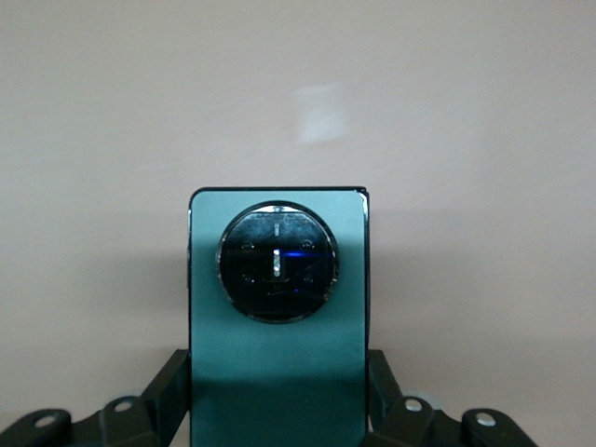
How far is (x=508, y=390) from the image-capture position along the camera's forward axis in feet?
0.684

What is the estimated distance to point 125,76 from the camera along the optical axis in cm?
19.9

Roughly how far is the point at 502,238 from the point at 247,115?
0.528 ft

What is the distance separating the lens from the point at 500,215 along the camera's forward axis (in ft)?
0.672

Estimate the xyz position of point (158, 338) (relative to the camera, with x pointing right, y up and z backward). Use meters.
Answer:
(-0.081, -0.063, -0.205)

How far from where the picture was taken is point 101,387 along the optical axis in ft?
0.674

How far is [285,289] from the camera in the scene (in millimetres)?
128

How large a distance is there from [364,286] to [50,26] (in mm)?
218

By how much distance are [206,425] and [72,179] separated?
15.2 centimetres

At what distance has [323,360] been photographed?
0.134 m

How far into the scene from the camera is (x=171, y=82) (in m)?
0.200

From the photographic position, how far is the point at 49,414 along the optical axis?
105mm

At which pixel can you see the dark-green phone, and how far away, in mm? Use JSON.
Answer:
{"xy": [277, 306], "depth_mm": 128}

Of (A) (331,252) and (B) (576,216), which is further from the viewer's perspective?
(B) (576,216)

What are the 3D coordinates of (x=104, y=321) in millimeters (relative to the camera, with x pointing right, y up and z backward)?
(-112, -54, -204)

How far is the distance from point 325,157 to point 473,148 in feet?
0.276

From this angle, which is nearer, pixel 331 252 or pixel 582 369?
pixel 331 252
